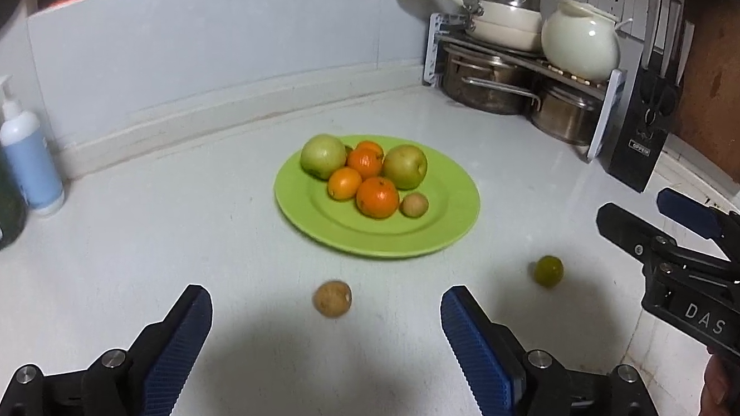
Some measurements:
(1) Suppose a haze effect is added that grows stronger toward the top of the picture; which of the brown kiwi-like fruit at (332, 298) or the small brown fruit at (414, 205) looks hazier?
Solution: The small brown fruit
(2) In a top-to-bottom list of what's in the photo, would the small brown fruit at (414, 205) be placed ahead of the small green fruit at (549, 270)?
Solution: Yes
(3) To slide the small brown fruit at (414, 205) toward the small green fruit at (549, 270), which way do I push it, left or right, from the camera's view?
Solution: Right
